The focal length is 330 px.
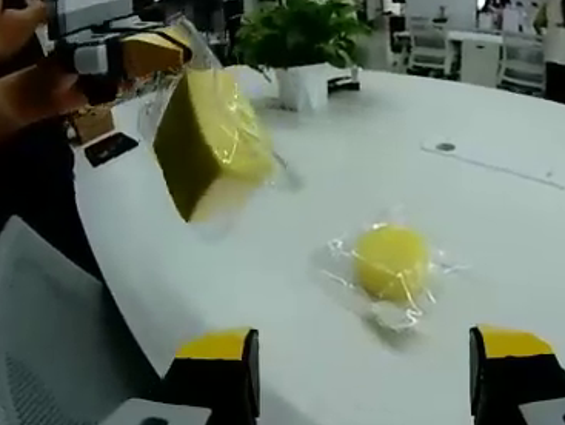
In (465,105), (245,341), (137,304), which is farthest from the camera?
(465,105)

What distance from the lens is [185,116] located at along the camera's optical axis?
0.180 metres

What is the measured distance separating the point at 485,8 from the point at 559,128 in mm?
5554

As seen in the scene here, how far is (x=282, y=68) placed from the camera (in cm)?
80.0

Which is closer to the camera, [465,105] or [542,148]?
[542,148]

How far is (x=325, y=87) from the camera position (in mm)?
859

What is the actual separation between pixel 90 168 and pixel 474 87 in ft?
4.096

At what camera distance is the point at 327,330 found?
11.68 inches

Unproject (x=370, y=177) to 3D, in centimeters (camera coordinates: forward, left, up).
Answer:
(51.5, -14.2, 5.7)

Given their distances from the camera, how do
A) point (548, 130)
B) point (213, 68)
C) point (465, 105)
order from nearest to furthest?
1. point (213, 68)
2. point (548, 130)
3. point (465, 105)

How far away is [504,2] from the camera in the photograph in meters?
3.870

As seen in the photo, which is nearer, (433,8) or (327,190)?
(327,190)

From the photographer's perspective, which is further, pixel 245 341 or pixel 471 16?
pixel 471 16

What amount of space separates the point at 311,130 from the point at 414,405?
63.0cm

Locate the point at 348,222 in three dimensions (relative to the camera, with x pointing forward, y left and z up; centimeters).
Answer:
(42.7, -8.7, -1.3)

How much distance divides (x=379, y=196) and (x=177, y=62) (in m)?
0.363

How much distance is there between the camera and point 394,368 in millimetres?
245

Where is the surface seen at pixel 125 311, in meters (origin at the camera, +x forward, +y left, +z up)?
(0.357, 0.200, -0.122)

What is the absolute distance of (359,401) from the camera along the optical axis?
0.229 metres

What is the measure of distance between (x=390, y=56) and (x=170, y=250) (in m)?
4.616

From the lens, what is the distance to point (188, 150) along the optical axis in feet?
0.607

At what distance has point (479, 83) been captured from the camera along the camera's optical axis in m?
2.535

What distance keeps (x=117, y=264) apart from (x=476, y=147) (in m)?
0.663
